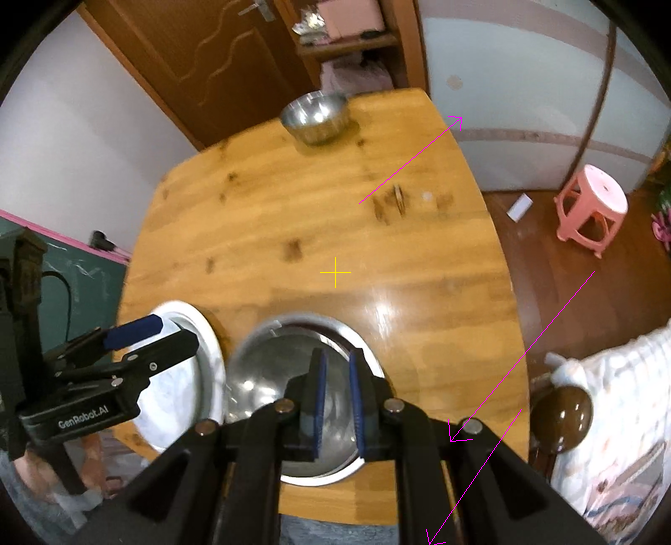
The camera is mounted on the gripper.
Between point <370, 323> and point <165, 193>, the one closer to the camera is point <370, 323>.
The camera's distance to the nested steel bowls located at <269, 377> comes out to 218 mm.
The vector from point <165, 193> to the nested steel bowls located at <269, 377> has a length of 541 mm.
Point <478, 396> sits 197 mm from the camera.
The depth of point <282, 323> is 220 mm.
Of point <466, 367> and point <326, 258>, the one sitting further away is point <326, 258>.
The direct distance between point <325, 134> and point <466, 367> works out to 356 mm.
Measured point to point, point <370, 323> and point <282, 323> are 87 mm apart.
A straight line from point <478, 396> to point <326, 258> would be 218 mm long.
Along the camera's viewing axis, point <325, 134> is 334 mm out.
